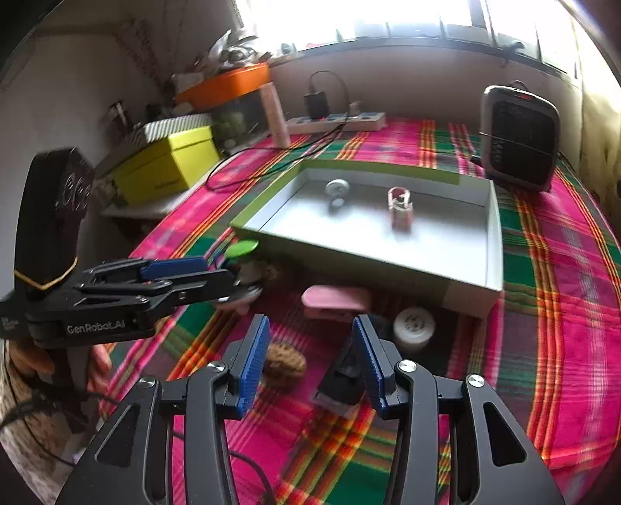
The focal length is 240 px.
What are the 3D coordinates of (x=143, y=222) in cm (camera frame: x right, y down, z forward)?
(-67.4, -15.6, 79.9)

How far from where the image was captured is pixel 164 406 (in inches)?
2.35

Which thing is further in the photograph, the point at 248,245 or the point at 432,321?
the point at 248,245

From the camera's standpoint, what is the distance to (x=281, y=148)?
1.488 feet

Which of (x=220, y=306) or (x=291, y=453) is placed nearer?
(x=291, y=453)

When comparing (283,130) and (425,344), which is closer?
(425,344)

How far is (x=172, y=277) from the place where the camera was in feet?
0.419

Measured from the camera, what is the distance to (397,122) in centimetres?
45.3

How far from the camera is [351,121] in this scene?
0.436m

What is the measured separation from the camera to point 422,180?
0.767ft

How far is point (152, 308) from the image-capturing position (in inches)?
3.69

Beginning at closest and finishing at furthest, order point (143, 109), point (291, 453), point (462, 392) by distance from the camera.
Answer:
point (462, 392), point (291, 453), point (143, 109)

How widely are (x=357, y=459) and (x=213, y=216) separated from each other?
338mm

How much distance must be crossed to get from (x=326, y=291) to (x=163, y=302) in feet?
0.349

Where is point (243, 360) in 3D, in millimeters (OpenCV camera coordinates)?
(-24, 38, 83)

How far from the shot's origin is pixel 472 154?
0.984 feet

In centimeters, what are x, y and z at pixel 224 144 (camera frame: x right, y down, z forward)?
(-23.8, -33.1, 59.4)

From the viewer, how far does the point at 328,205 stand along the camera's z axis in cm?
27.1

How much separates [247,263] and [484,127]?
334mm

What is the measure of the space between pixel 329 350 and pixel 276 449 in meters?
0.079

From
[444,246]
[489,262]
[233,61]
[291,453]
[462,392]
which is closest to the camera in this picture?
[462,392]

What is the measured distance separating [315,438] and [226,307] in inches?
4.63

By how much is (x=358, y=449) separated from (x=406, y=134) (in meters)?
0.485
